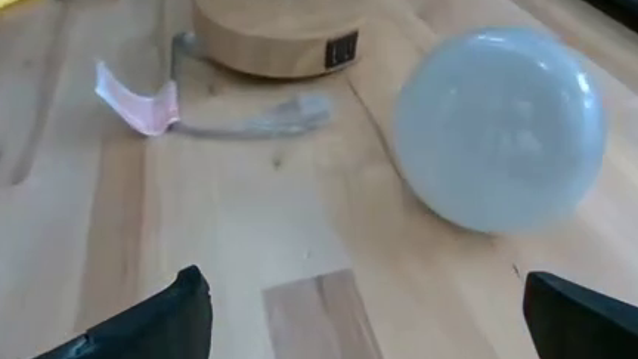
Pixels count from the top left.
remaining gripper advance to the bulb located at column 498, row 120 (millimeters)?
107
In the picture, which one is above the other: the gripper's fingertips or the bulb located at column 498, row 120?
the bulb located at column 498, row 120
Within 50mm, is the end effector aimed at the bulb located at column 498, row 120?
no
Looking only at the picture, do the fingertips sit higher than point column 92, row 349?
yes
